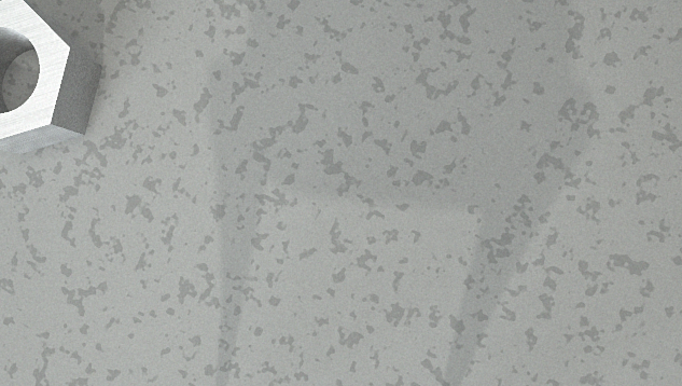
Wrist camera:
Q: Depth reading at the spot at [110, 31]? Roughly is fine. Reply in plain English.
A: Seen from the camera, the spot at [110, 31] lies at a depth of 188 mm.
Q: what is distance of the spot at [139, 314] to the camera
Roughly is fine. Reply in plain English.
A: From the lens, the spot at [139, 314] is about 182 mm away.
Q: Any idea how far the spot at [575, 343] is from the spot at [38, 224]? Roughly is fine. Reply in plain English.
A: From the spot at [575, 343] to the spot at [38, 224] it is 168 mm.
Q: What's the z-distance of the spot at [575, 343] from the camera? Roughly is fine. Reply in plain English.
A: The depth of the spot at [575, 343] is 173 mm.
